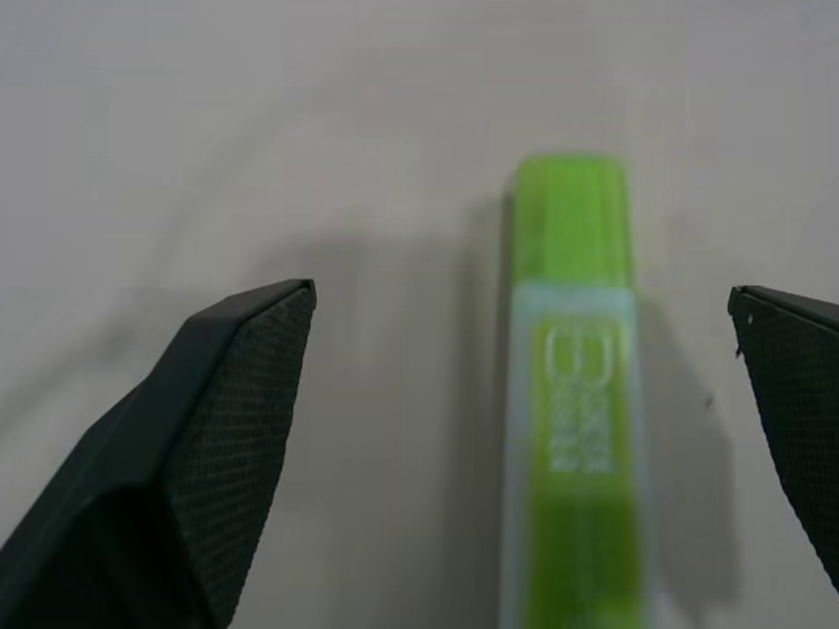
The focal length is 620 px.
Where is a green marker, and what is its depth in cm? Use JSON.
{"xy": [576, 545], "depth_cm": 9.6}
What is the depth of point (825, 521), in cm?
7.6
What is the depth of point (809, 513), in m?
0.079
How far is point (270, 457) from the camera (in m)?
0.081
